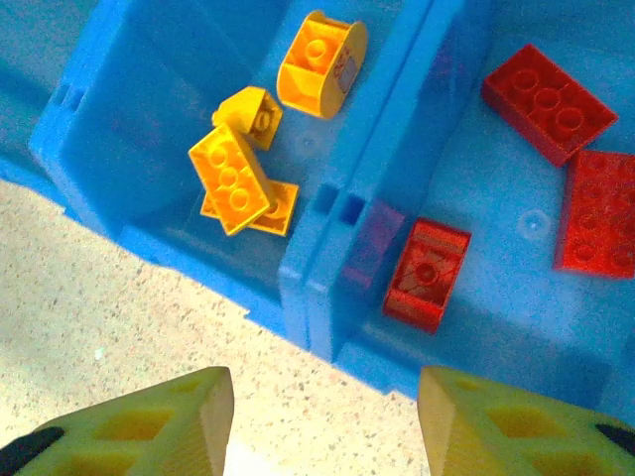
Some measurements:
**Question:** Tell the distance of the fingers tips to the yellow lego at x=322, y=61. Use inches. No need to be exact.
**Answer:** 8 in

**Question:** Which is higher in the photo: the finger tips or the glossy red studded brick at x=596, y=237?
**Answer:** the glossy red studded brick at x=596, y=237

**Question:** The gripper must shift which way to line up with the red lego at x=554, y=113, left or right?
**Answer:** right

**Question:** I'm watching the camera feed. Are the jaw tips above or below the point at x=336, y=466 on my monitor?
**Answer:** above

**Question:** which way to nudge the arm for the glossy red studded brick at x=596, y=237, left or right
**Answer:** right

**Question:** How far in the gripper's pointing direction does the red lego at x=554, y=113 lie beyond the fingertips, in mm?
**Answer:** 154 mm

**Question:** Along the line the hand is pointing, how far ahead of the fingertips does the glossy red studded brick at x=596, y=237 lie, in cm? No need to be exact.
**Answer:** 11 cm

